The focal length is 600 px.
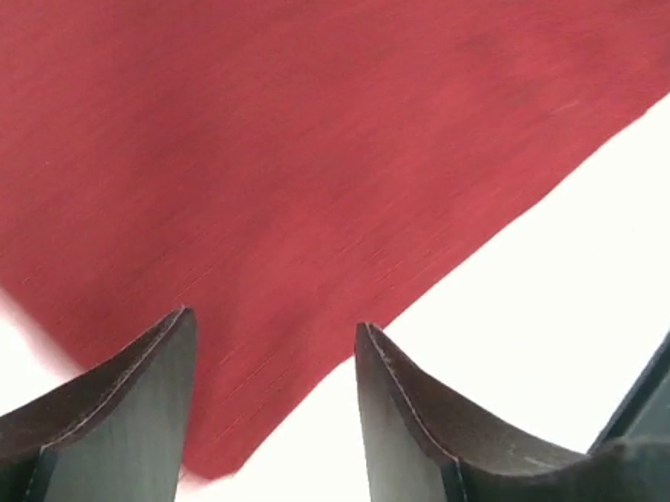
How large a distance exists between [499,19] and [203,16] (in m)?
0.096

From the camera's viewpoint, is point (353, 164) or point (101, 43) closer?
point (101, 43)

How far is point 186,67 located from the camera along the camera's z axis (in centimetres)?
17.1

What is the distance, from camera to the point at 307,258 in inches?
7.93

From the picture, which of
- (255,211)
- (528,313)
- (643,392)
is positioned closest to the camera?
(255,211)

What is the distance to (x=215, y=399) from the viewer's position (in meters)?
0.205

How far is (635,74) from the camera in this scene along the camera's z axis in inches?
8.77

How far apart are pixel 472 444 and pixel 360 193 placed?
134 millimetres

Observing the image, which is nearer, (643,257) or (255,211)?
(255,211)

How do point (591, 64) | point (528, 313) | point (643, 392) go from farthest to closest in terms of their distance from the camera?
1. point (643, 392)
2. point (528, 313)
3. point (591, 64)

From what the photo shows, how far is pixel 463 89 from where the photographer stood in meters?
0.200

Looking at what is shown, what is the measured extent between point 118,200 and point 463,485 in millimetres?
149

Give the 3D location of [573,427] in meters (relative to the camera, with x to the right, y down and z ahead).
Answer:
(0.114, 0.085, 0.291)

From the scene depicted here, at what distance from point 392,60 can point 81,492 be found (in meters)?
0.158

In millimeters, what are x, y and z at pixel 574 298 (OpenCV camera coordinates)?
(102, 20, 262)

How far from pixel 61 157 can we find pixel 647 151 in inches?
8.66

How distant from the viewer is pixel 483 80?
201 millimetres

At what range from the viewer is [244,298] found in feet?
0.652

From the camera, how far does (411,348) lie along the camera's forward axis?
24.0cm

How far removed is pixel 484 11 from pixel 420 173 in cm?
5.5

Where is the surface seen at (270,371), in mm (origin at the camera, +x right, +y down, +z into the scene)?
(-23, 42, 209)

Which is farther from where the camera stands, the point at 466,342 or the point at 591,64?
the point at 466,342

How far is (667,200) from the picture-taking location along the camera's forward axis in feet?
0.856
